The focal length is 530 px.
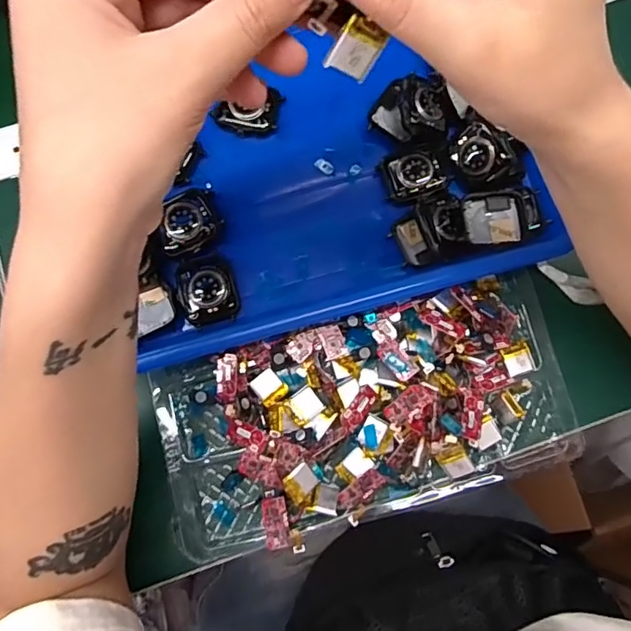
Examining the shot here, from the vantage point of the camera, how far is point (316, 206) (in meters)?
0.362

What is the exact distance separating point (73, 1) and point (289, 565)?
0.442 m

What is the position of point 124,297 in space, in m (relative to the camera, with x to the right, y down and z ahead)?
(-0.072, -0.007, 0.200)

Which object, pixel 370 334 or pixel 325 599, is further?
pixel 325 599

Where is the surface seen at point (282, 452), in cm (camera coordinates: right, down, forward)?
(-2.1, 8.5, 33.3)

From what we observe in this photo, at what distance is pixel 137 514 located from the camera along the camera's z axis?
32.5 centimetres

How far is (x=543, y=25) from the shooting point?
166 millimetres

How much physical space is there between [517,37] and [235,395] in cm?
24.9

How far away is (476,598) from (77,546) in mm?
267

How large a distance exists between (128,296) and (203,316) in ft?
0.438

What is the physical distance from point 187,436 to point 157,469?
0.089 feet

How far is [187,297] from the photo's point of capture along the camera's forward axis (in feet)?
1.103

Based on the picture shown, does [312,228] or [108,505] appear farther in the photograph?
[312,228]

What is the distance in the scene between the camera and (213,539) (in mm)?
337

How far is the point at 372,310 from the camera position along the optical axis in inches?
13.62

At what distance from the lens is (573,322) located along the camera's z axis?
36.3 centimetres

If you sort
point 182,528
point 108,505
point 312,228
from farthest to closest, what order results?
point 312,228 → point 182,528 → point 108,505

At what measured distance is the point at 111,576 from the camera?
11.17 inches

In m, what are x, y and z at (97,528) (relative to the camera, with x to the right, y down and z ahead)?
(-0.104, 0.102, 0.254)

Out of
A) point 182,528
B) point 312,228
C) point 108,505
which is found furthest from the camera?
point 312,228

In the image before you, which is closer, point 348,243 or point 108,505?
point 108,505

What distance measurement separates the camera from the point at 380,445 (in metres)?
0.339

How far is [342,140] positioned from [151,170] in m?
0.229
